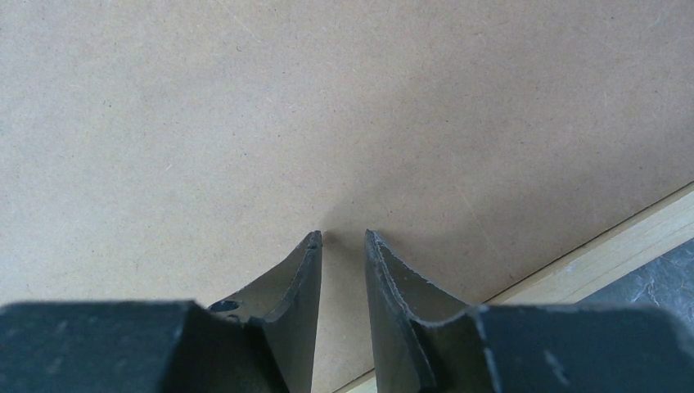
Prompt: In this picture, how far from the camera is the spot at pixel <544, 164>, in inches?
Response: around 5.4 in

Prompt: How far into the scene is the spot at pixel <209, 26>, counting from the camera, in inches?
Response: around 6.0 in

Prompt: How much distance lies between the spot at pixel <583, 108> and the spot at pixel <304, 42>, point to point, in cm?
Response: around 11.3 cm

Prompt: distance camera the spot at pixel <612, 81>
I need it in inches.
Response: around 5.2 in

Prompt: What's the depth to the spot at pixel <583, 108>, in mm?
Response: around 134 mm

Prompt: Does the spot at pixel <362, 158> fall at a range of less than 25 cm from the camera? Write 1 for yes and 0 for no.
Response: 1

